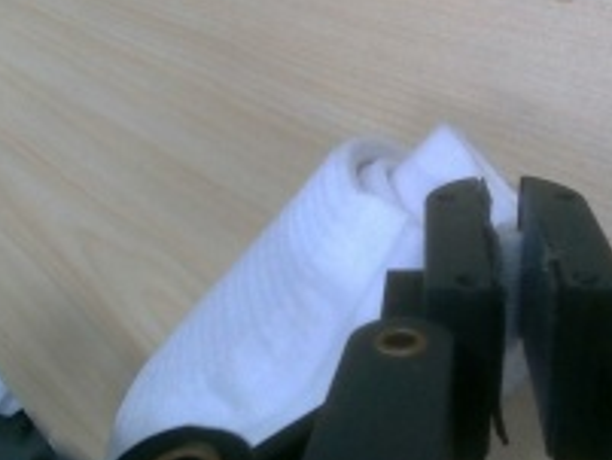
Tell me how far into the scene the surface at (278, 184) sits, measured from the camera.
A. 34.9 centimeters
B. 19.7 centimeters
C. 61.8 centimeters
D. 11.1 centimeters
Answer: B. 19.7 centimeters
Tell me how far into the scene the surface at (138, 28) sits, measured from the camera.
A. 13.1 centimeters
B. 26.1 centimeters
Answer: B. 26.1 centimeters
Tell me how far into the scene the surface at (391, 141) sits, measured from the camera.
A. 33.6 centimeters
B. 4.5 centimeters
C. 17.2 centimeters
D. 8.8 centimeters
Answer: C. 17.2 centimeters
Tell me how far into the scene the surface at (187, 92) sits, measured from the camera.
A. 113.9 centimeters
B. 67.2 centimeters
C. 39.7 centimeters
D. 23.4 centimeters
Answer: D. 23.4 centimeters
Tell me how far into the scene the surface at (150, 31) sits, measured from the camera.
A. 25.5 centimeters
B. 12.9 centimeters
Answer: A. 25.5 centimeters
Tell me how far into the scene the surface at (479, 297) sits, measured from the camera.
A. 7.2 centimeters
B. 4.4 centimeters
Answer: A. 7.2 centimeters
